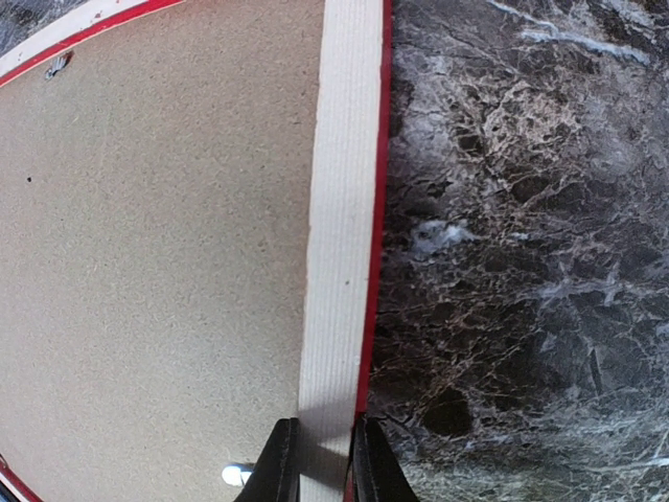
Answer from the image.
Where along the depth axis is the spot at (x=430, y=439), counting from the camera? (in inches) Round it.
Somewhere near 4 in.
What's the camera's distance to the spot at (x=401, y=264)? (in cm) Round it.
About 10 cm.
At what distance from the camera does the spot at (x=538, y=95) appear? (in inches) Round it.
3 in from the camera.
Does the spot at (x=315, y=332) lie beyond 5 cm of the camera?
Yep.
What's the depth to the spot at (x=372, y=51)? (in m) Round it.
I'd estimate 0.09 m.
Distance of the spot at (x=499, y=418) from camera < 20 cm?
Yep.
